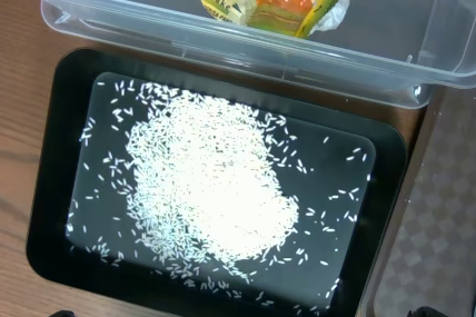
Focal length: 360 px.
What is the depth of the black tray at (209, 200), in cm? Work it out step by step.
Physical size ≈ 28.3 cm
Edges: (41, 156), (378, 245)
Apparent size = √((378 − 41)² + (245 − 156)²) = 349 px
Distance = focal length × physical size / apparent size = 360 × 28.3 / 349 = 29.2 cm
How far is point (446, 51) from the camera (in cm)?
25.1
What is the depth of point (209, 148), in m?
0.31
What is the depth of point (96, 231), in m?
0.33
